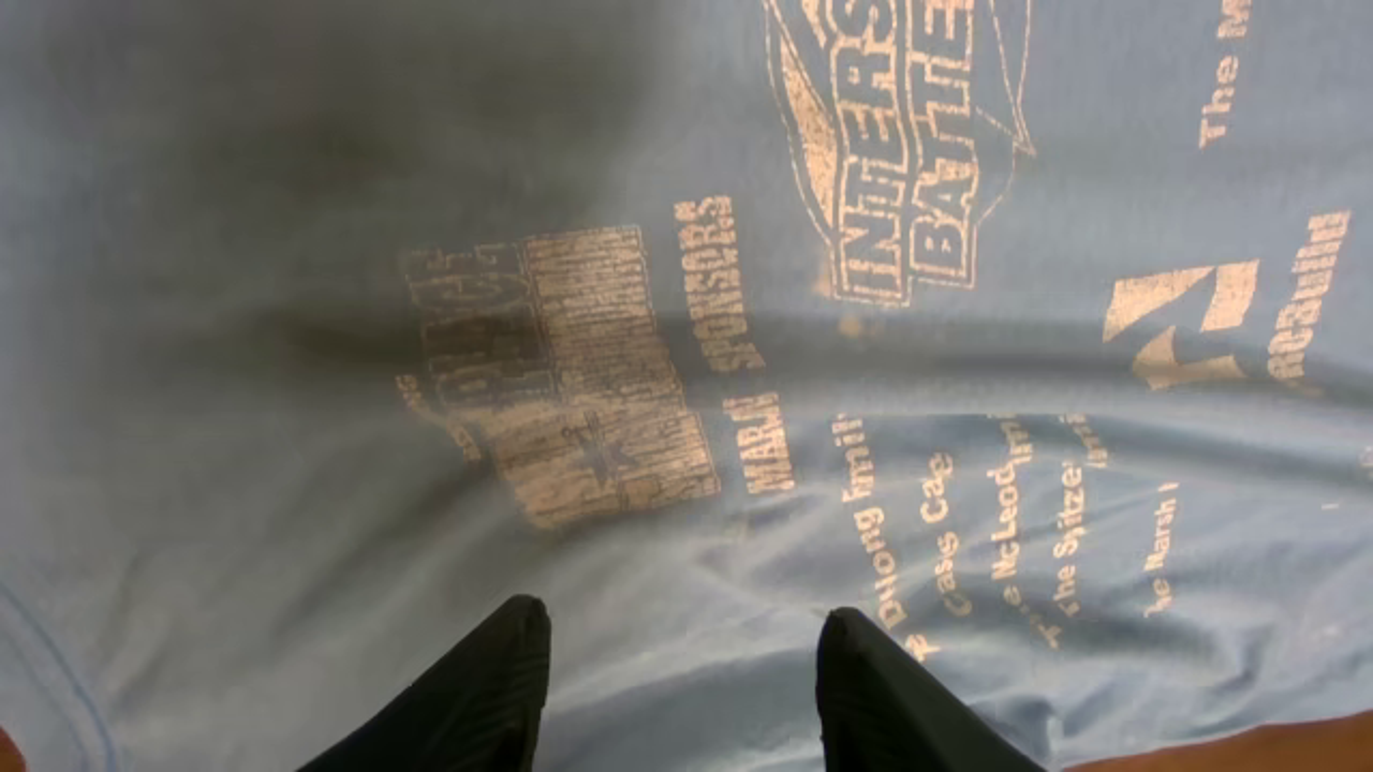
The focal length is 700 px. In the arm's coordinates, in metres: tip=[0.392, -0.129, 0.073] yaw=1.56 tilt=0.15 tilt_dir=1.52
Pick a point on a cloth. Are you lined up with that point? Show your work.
Cloth: at (642, 322)
Spot straight below the gripper: (637, 378)
Offset right in the image ≈ 0.002 m
Offset up in the image ≈ 0.015 m
Image right, in the arm's axes = (cos(yaw), sin(yaw)) = (cos(1.56), sin(1.56)) = (0.011, 1.000)
Image up, in the arm's axes = (-sin(yaw), cos(yaw)) = (-1.000, 0.011)
Move = offset right × image right + offset up × image up = 0.002 × (0.011, 1.000) + 0.015 × (-1.000, 0.011) = (-0.015, 0.002) m
New position = tip + move = (0.392, -0.129) + (-0.015, 0.002) = (0.377, -0.127) m
Distance to move = √((-0.015)² + 0.002²) = 0.015 m
Lined up (within 0.02 m)? 0.015 < 0.02, so yes
